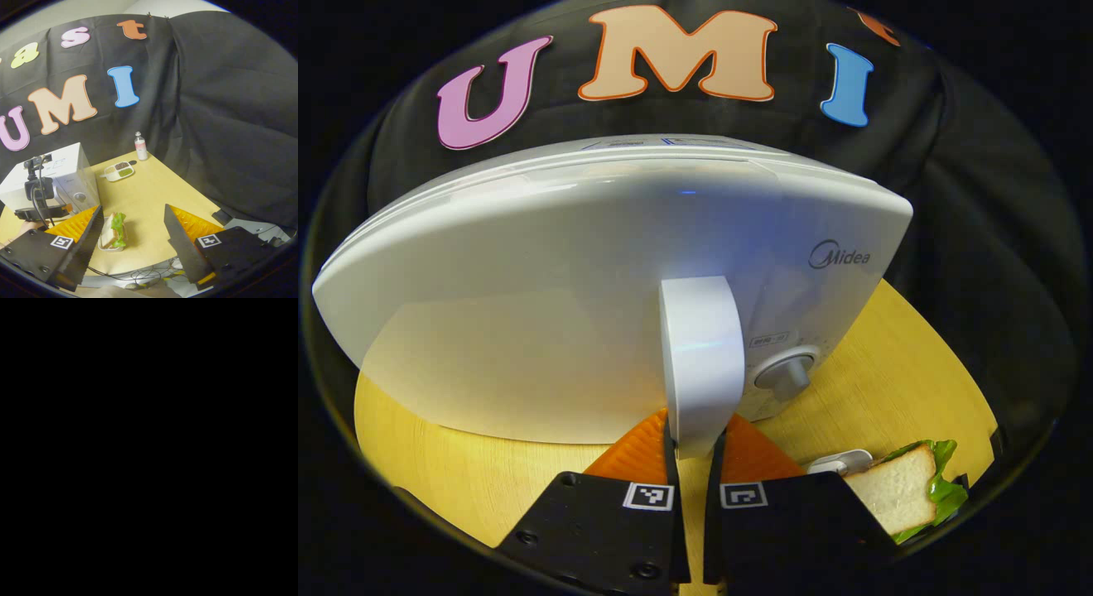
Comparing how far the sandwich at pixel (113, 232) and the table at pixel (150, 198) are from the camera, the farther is the table.
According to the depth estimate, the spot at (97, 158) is eighty-three centimetres from the camera.
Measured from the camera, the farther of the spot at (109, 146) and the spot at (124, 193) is the spot at (109, 146).
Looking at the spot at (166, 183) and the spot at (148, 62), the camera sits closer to the spot at (166, 183).
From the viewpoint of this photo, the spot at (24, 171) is thirty-eight centimetres away.
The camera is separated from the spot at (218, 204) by eighty-five centimetres.
